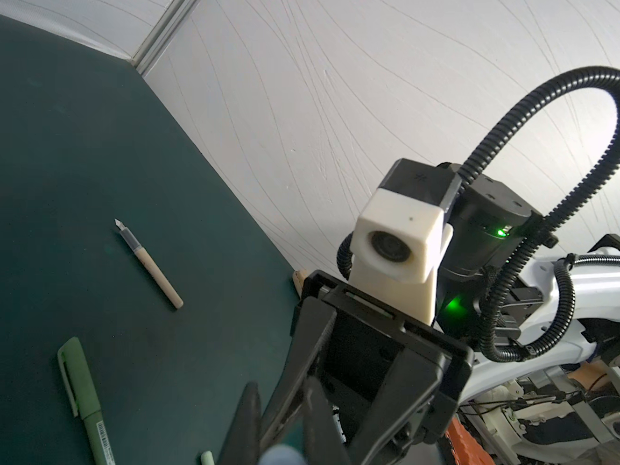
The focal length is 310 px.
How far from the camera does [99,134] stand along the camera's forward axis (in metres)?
0.425

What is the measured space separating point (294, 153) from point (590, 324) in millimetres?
540

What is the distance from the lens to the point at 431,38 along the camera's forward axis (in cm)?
63.0

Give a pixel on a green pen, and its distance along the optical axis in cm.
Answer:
[91, 419], 21.8 cm

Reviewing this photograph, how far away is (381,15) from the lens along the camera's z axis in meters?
0.632

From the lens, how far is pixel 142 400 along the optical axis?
0.874 feet

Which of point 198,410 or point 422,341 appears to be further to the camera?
point 198,410

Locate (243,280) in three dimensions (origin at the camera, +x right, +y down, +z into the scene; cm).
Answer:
(-11.4, 7.4, 51.6)

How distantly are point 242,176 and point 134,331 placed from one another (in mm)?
491

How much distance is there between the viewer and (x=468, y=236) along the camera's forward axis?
21.8 centimetres

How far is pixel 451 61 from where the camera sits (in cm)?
63.4

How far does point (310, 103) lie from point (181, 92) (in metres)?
0.312

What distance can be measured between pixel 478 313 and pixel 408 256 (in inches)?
5.95

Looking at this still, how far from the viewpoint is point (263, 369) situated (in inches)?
16.80

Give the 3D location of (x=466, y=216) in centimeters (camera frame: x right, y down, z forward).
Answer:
(9.8, -1.0, 21.3)

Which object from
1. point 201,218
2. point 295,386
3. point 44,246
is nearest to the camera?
point 295,386

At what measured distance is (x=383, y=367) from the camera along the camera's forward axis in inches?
7.16

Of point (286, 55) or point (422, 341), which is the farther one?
point (286, 55)
